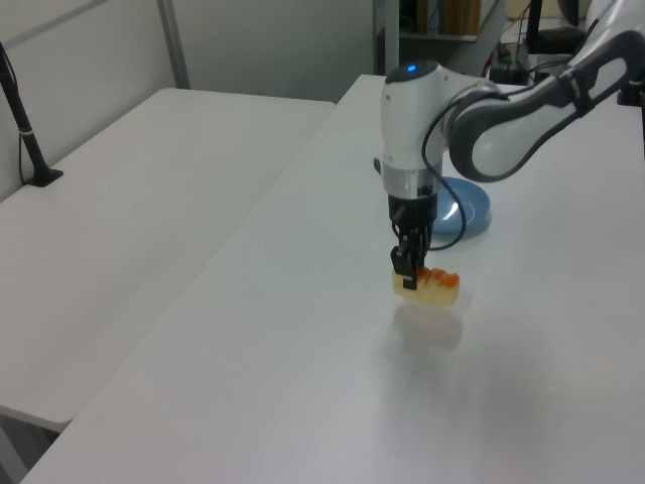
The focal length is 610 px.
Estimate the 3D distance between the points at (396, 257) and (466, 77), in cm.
27.6
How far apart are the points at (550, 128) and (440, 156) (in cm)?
16.8
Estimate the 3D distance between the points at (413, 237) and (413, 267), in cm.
5.7
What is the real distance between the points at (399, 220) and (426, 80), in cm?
21.7
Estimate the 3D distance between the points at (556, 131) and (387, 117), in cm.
21.6
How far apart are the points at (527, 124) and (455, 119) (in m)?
0.093
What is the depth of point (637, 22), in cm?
72.6
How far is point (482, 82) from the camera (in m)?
0.830
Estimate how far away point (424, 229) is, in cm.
96.2
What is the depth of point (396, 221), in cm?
92.5
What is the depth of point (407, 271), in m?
0.945
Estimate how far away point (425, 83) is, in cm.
79.5
